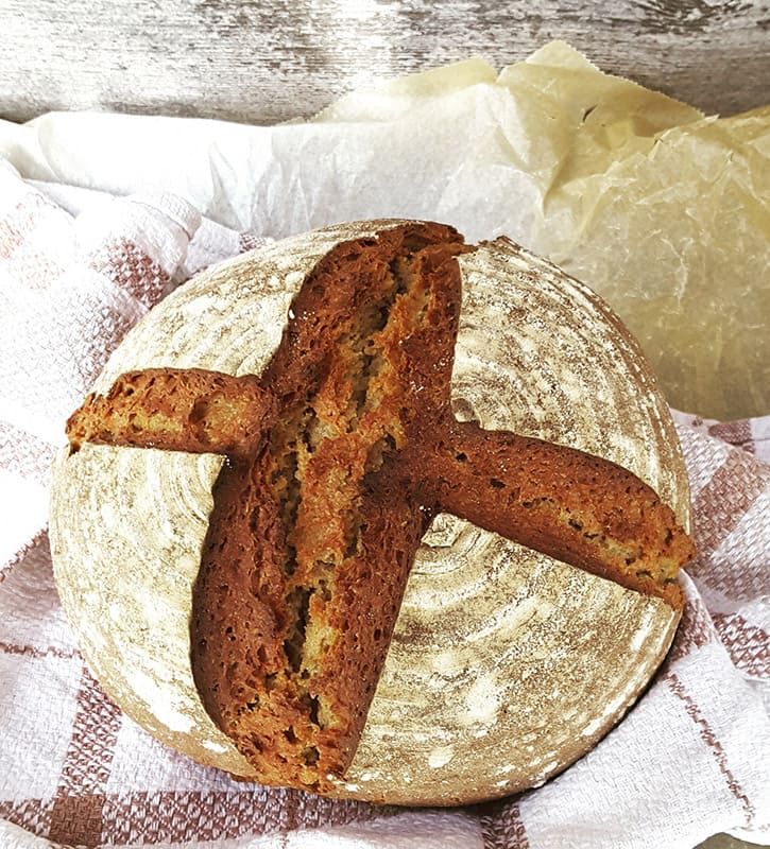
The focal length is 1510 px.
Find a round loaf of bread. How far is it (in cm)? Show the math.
Location: (469, 587)
Opposite edges: (55, 513), (687, 523)
Apparent span = √((687 - 55)² + (523 - 513)²) = 632 px
Physical span ≈ 21.5 cm
Depth = focal length · physical span / apparent span = 1510 · 21.5 / 632 = 51.4 cm
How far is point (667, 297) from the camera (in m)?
0.663
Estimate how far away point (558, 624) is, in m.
0.501
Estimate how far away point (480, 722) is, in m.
0.504
